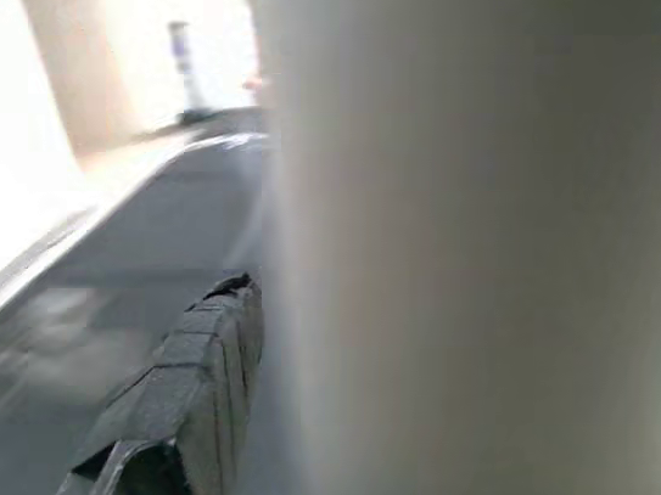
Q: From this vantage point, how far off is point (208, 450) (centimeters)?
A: 6.7
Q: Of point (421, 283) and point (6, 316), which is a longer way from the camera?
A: point (6, 316)
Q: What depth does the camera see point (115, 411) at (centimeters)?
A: 6.5
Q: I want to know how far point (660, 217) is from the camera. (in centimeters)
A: 4.3
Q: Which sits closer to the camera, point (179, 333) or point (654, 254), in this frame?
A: point (654, 254)
